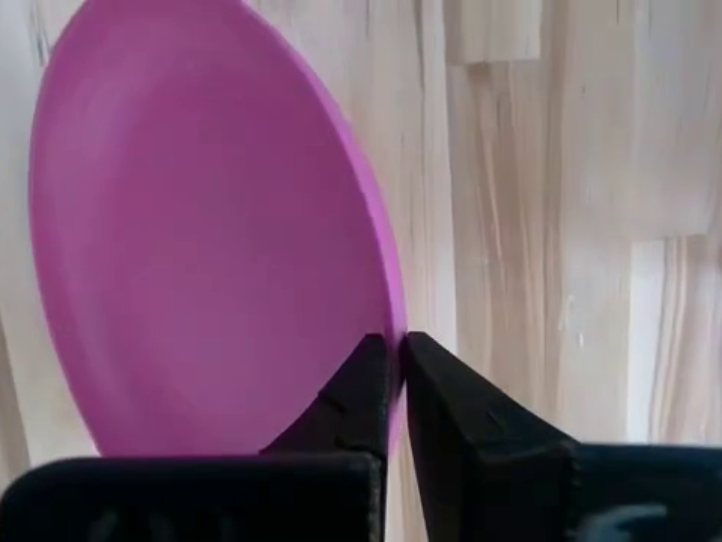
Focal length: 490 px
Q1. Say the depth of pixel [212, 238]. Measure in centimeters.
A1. 14.2

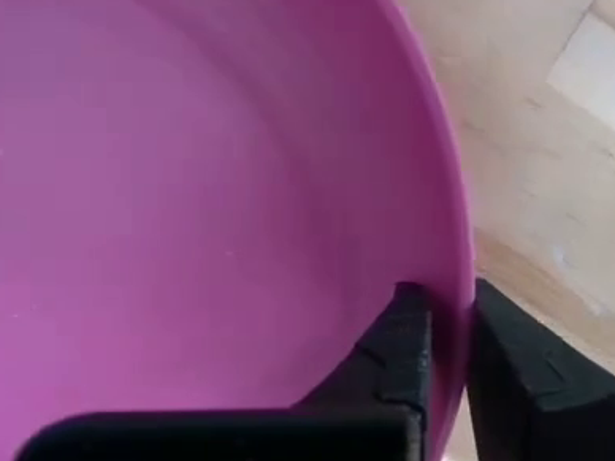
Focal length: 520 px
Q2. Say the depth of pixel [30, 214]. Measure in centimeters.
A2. 13.1

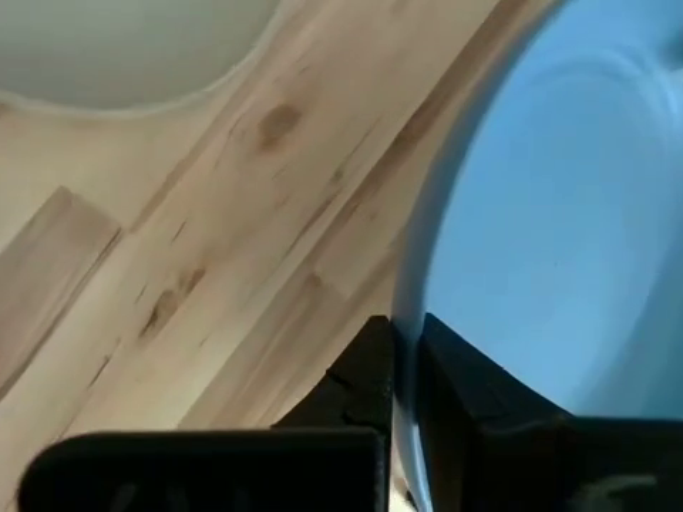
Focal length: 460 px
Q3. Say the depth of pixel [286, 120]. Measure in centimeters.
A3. 28.2

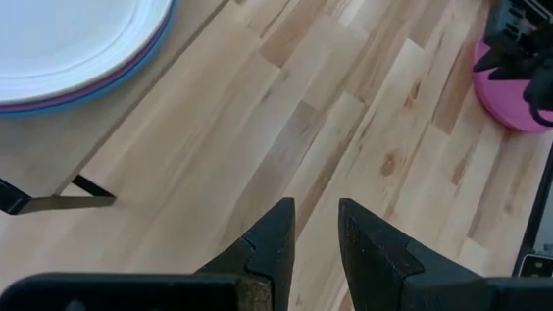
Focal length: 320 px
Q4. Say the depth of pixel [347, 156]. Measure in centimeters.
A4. 42.6

